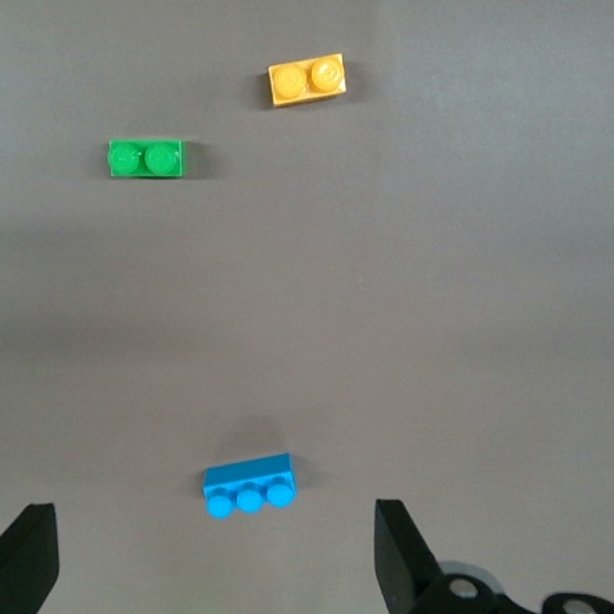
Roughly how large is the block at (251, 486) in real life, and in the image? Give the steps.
Real span: about 9.6 cm
Edge pixels: (205, 495), (294, 478)
Span in pixels = sqrt((294 - 205)^2 + (495 - 478)^2) = 91 px
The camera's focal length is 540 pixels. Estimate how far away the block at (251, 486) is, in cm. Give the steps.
Depth = focal length * real span / span in pixels = 540 * 9.6 / 91 = 57.0 cm
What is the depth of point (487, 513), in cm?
62.1
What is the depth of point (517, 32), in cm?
47.2
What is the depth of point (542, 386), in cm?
57.1
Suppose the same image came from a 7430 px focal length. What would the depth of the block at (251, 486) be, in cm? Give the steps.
Depth = focal length * real span / span in pixels = 7430 * 9.6 / 91 = 783.8 cm
